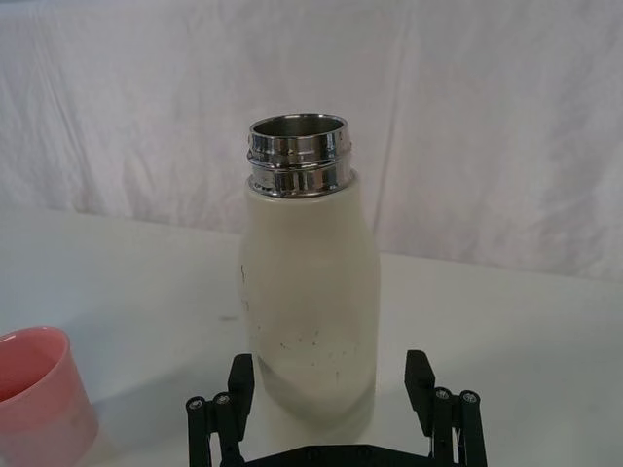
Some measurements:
Looking at this photo, is pixel [228, 405] or pixel [165, 173] farther from where the picture was taken?
Farther: pixel [165, 173]

Measure how far pixel [243, 384] and pixel [39, 213] are from each other.
roughly 0.674 m

How far back from the lens is pixel [39, 213]?
That's 0.653 m.

How far into the scene is pixel [593, 197], counting from the camera?
About 0.429 m.

From this vantage point, how far off is pixel [243, 384]?
That's 0.158 m.

